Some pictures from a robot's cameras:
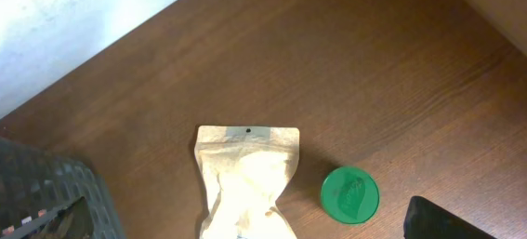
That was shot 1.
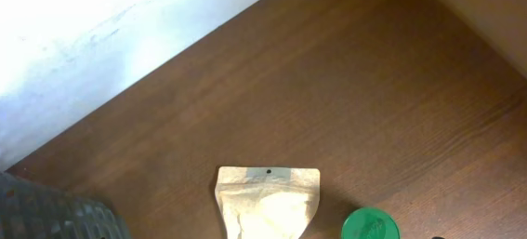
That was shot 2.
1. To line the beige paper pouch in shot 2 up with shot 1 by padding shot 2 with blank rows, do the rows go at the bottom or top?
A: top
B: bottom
B
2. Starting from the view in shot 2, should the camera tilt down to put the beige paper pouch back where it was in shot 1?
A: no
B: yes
B
